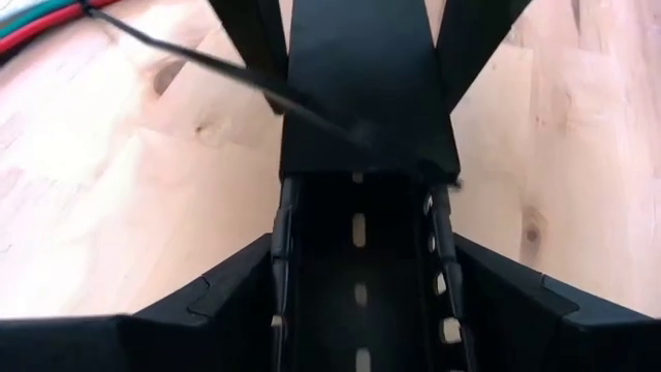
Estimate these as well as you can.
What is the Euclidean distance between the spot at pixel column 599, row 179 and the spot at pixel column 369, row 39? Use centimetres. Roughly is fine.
12
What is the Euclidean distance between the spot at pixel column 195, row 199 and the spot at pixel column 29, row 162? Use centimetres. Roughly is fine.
8
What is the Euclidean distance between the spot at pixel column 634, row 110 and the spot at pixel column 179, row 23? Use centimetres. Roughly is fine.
25
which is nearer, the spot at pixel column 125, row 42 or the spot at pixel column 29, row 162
spot at pixel column 29, row 162
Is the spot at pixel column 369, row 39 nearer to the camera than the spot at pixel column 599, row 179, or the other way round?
spot at pixel column 369, row 39
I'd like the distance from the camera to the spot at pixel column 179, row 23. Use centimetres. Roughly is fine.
19
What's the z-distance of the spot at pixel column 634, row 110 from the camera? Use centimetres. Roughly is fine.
16
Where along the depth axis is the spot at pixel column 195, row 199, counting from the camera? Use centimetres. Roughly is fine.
14
